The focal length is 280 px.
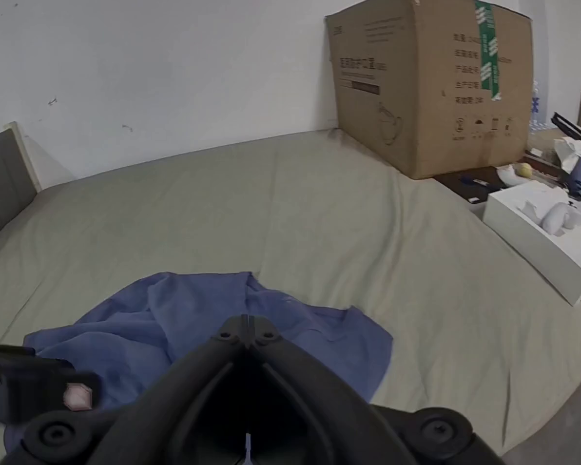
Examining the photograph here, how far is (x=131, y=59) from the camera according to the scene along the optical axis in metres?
0.831

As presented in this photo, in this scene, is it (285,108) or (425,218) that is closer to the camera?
(425,218)

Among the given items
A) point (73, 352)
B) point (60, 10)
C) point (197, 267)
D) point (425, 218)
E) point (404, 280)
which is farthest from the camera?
point (60, 10)

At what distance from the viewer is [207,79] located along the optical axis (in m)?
0.961

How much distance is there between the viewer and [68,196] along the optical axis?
0.839m

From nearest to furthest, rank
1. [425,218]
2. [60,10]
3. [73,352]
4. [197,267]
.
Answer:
[73,352]
[197,267]
[425,218]
[60,10]

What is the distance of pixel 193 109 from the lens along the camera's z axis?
1015 mm

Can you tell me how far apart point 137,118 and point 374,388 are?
3.939 ft

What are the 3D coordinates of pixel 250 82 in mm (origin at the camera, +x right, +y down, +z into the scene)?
(-149, -611, 1011)

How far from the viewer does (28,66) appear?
0.675m

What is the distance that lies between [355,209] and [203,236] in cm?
32.9

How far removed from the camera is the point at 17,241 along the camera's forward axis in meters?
0.579

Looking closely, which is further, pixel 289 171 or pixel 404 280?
pixel 289 171

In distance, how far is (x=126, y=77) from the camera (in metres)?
0.866

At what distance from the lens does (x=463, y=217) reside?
0.538 meters

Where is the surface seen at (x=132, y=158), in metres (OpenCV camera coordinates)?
(-0.693, -0.321, 1.059)

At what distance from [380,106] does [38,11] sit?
57.17 inches

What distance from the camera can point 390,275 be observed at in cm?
43.2

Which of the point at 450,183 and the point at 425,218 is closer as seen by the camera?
the point at 425,218

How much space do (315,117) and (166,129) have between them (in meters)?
0.650

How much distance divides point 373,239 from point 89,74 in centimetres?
121.2

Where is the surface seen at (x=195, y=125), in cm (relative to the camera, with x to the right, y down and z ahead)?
(-39.1, -44.8, 105.4)

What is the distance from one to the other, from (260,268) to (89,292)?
0.326 meters
